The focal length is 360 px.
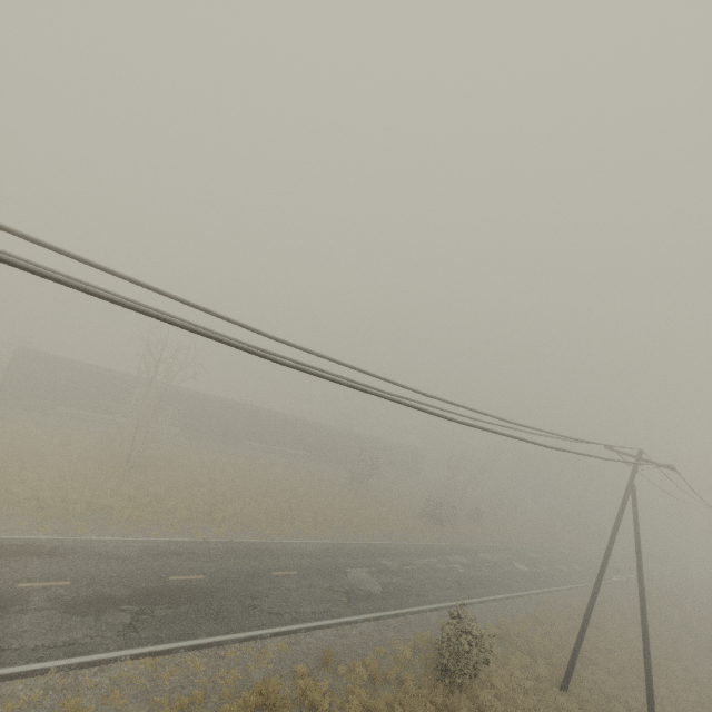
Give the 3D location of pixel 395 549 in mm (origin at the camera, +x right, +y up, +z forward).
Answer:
(3058, -14944, 27562)

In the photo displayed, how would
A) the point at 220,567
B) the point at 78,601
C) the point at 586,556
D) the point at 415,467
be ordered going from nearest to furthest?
the point at 78,601, the point at 220,567, the point at 586,556, the point at 415,467

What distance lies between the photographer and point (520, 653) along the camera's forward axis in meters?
18.9

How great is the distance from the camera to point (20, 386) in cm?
2917

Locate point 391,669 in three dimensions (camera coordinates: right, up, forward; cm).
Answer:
(148, -1318, 1498)

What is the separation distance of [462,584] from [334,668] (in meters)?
14.3

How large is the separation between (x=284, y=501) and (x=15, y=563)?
748 inches

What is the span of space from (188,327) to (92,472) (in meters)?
25.6

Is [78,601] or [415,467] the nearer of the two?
[78,601]

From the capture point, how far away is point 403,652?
51.4 feet

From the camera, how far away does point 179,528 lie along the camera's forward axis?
20.2 meters

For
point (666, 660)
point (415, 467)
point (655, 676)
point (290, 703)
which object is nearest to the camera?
point (290, 703)

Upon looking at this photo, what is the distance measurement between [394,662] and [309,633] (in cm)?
388

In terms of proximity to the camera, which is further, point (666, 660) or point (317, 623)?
point (666, 660)

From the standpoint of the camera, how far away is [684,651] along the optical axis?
2583 centimetres

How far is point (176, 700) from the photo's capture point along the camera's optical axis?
35.2ft

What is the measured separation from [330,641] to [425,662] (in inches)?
176

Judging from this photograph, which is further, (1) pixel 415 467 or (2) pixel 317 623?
(1) pixel 415 467

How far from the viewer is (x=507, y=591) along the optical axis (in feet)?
87.6
